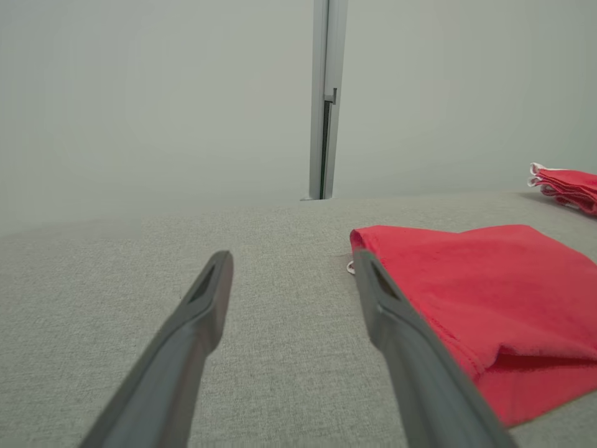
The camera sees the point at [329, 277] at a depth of 11 in.
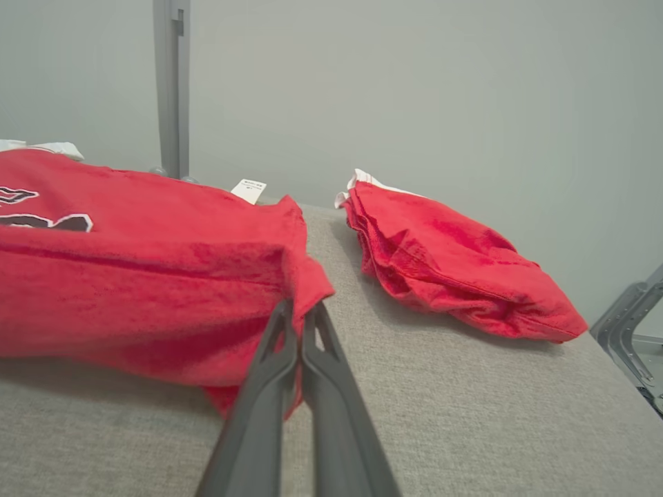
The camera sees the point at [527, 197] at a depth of 26 in.
